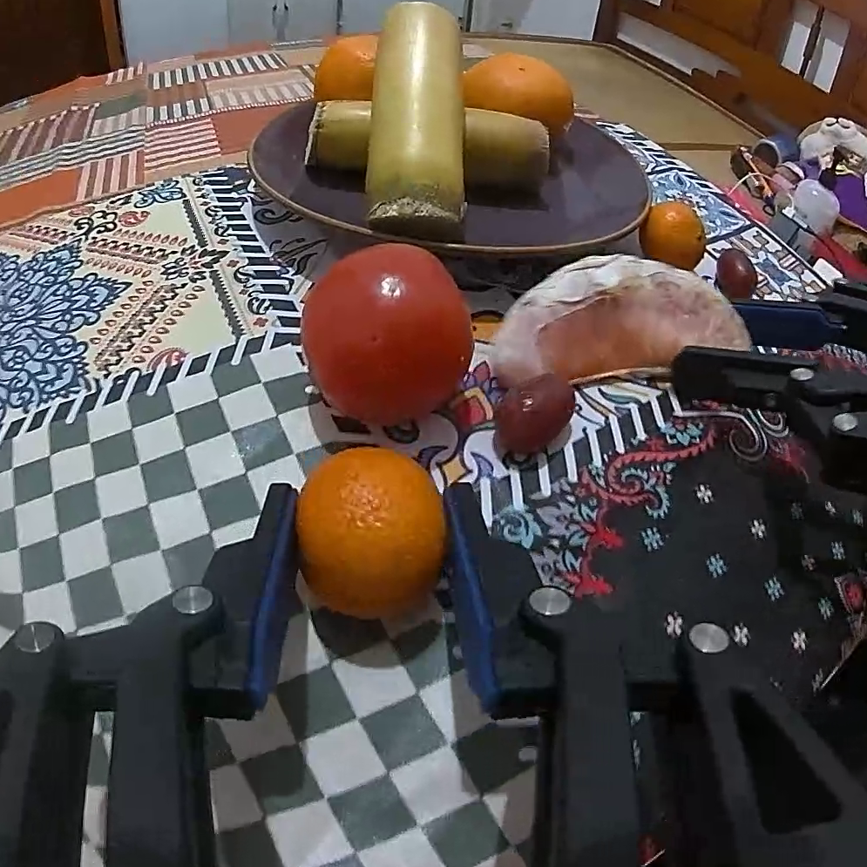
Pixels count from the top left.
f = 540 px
Counting pixel columns from the left edge, does the dark round plate located at (592, 197) come before the middle column?
A: yes
B: no
B: no
After applying np.flipud to the image, which would appear lower, the tomato located at (384, 327) or the small orange located at (370, 519)?
A: the tomato
B: the small orange
A: the tomato
